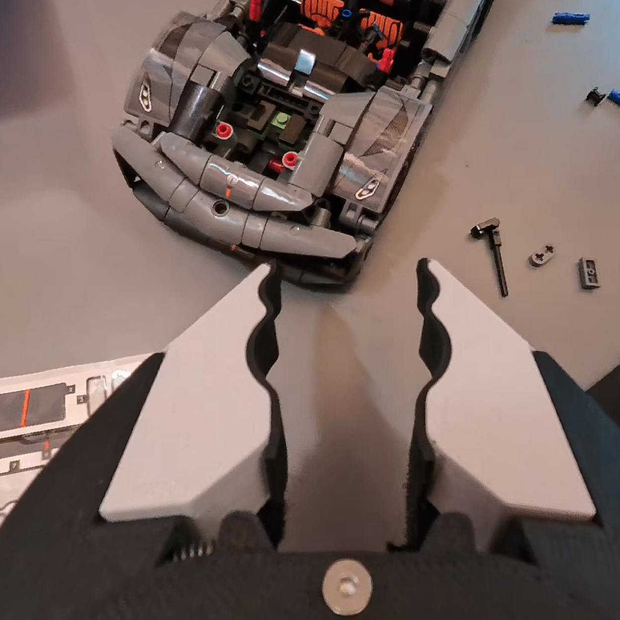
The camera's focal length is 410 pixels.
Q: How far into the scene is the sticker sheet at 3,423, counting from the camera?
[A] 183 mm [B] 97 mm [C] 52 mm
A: [A]
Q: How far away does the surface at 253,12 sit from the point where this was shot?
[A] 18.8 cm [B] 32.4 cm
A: [A]
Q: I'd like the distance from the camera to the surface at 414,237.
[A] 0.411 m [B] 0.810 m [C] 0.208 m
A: [C]
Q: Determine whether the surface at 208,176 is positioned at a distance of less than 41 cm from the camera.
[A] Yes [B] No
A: [A]
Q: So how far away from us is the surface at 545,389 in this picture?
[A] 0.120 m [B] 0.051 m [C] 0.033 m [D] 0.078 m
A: [D]
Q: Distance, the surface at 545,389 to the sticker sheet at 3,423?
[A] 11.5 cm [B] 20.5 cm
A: [B]
